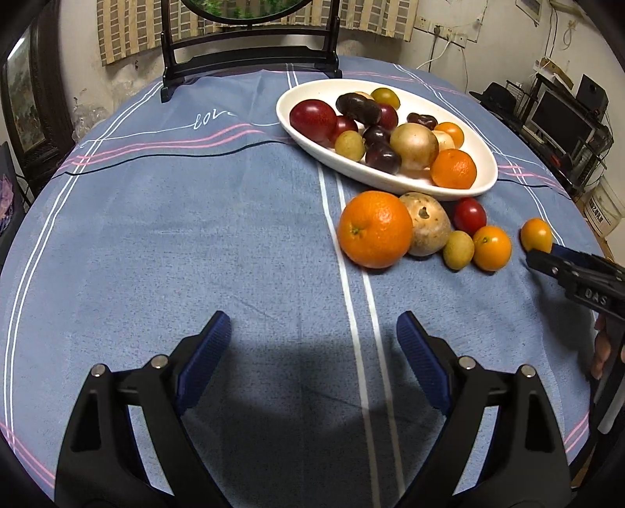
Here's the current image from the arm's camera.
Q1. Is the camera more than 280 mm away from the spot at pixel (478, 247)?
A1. No.

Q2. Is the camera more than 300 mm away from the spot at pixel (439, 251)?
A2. No.

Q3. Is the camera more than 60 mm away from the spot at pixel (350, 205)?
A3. Yes.

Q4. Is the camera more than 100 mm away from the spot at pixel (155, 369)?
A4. No.

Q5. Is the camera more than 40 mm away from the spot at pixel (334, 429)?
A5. Yes.

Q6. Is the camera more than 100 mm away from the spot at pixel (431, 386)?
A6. No.

